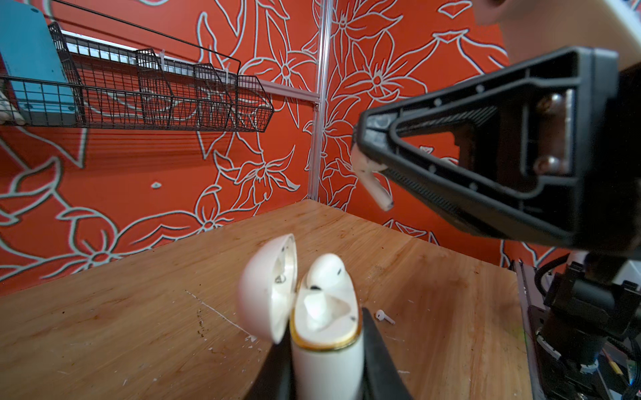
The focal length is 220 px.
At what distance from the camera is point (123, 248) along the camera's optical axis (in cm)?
51.6

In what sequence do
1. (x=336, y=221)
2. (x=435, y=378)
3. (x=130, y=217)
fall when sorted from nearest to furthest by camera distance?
(x=435, y=378), (x=130, y=217), (x=336, y=221)

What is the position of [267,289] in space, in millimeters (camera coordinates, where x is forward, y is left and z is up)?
(68, 18, -28)

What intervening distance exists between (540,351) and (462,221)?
0.430 m

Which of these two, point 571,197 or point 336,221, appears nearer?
point 571,197

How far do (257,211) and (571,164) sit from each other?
0.808 meters

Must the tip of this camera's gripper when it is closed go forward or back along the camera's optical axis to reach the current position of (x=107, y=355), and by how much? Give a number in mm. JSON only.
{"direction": "forward", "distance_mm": 206}

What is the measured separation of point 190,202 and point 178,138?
0.162 meters

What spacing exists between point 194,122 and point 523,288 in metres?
0.871

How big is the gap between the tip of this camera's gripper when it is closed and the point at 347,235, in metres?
0.598

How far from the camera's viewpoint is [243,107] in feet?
2.111

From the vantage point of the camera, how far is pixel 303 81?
84.5 centimetres

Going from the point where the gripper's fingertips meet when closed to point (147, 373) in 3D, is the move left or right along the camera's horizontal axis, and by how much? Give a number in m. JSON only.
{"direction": "left", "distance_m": 0.227}

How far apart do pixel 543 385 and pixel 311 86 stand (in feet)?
3.070

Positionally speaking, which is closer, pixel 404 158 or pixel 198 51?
pixel 404 158

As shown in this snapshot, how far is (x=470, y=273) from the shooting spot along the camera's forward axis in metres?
0.554

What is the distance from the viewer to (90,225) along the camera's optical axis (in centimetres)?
46.3

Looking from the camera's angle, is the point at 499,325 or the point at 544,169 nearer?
the point at 544,169

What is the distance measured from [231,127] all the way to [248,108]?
0.107 metres

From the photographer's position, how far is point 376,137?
0.093 metres

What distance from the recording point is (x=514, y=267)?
611 mm

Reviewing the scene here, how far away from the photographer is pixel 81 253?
1.513 feet

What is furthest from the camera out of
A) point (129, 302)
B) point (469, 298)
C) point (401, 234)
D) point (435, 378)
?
point (401, 234)

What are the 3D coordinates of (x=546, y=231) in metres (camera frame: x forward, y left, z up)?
(0.076, -0.075, -0.012)

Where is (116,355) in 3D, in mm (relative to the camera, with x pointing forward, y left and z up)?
(301, 281, -206)

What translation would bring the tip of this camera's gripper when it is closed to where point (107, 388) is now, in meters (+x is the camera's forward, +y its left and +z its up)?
(0.173, 0.259, -0.167)

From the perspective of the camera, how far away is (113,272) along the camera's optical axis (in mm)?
446
